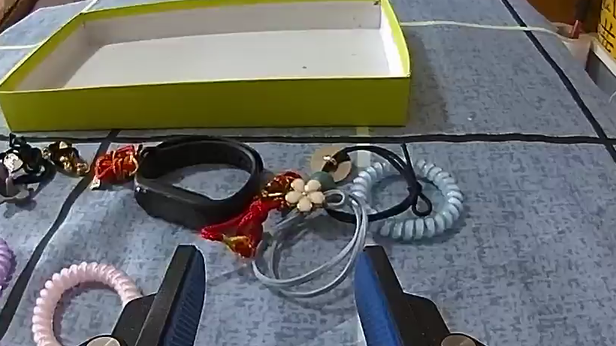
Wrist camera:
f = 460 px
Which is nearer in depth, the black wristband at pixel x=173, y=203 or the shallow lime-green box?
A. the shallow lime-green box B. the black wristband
B. the black wristband

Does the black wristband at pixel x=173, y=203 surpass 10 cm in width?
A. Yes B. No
B. No

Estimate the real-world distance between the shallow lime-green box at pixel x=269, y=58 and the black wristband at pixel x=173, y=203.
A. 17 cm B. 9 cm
A. 17 cm

